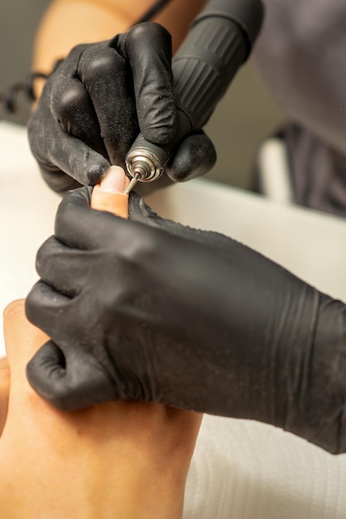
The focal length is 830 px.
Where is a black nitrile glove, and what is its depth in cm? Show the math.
Location: (111, 112)
Edges: (33, 153), (172, 79)
Size in pixels = sqrt((172 - 33)^2 + (153 - 79)^2) = 157 px
Physical size: about 8.6 cm
Distance from the camera = focal length * physical size / size in pixels = 830 * 8.6 / 157 = 45.5 cm
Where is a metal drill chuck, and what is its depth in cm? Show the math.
Location: (143, 165)
Edges: (127, 154), (160, 175)
Size in pixels = sqrt((160 - 127)^2 + (175 - 154)^2) = 39 px
Physical size: about 2.0 cm
Distance from the camera = focal length * physical size / size in pixels = 830 * 2.0 / 39 = 42.6 cm
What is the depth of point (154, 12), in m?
0.565
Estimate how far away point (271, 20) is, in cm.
59.4
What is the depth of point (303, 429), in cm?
38.6
